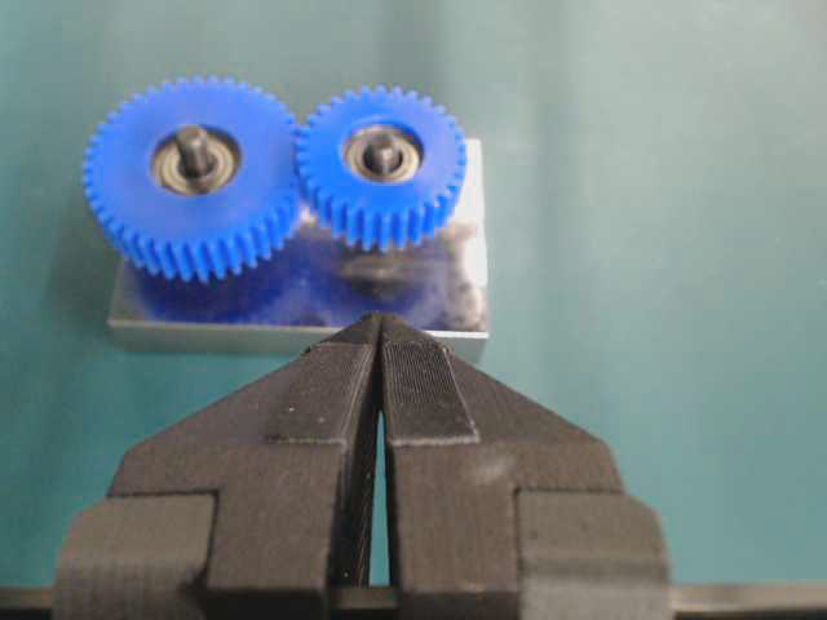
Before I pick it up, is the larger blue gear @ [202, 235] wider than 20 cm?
no
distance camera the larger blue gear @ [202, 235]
28.4 cm
